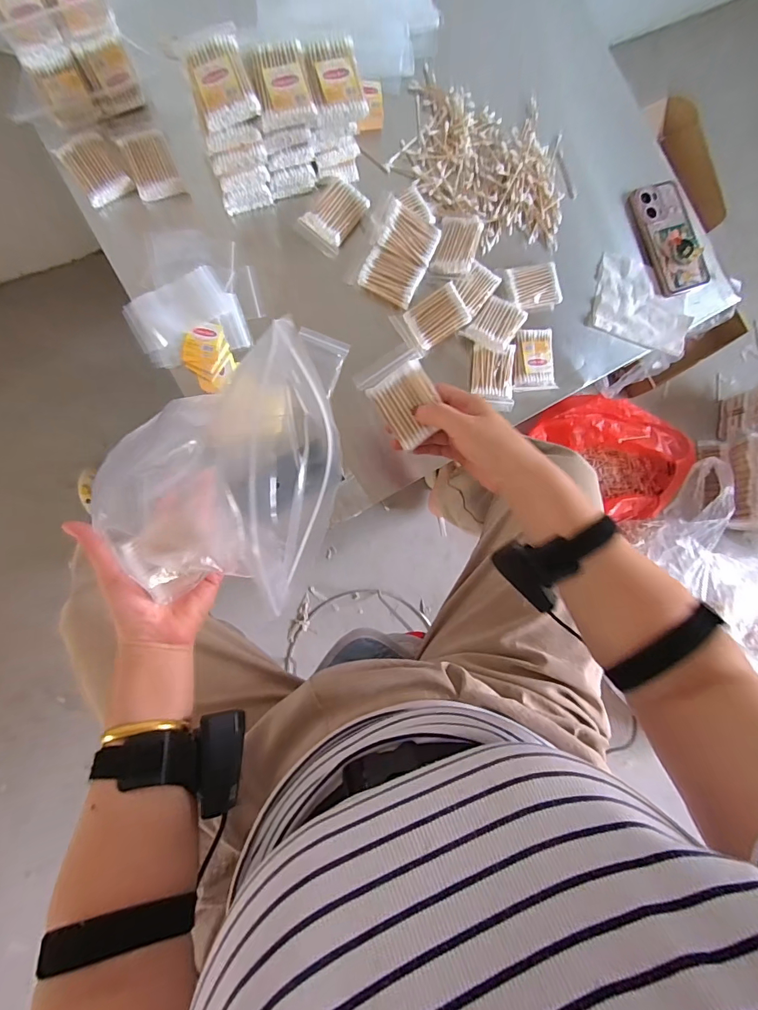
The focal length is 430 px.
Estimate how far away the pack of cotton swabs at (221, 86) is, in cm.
43.9
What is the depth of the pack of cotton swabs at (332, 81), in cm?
45.8
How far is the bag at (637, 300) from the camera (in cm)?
62.5
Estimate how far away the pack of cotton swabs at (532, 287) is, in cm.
58.8
